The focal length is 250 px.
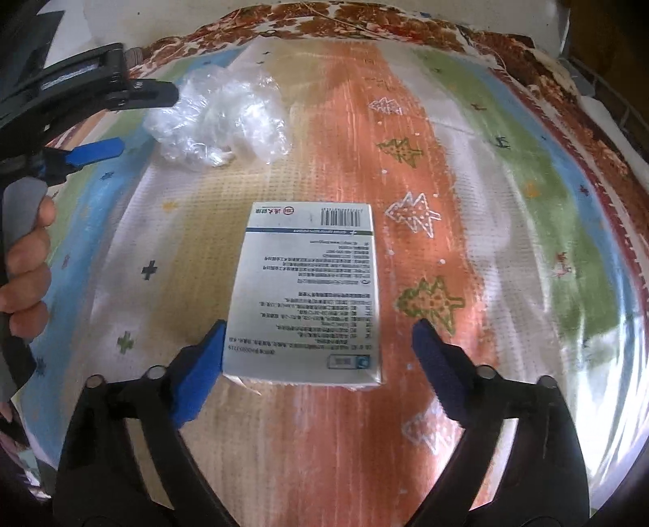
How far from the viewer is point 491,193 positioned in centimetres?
17.5

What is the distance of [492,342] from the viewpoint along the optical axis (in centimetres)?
11.9

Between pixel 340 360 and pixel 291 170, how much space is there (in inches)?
5.73

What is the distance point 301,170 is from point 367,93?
0.156m

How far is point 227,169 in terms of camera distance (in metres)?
0.190

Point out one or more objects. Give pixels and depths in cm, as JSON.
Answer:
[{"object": "white printed cardboard box", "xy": [308, 292], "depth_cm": 10.9}]

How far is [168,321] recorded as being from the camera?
0.426 feet

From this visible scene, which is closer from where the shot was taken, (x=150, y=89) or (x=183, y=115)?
(x=150, y=89)

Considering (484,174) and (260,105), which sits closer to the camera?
(260,105)

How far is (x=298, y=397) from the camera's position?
11.0cm

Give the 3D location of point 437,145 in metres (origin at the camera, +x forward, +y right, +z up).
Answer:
(0.201, 0.109, 0.104)

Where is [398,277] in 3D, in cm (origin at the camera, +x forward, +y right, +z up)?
(14.2, 4.5, -1.3)

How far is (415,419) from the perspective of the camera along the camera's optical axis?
0.100 metres

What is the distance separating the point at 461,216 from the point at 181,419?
200 millimetres

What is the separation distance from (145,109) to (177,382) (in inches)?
18.59

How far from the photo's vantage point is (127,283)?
0.472ft

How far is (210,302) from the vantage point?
13.6cm

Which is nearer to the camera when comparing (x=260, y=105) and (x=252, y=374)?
(x=252, y=374)
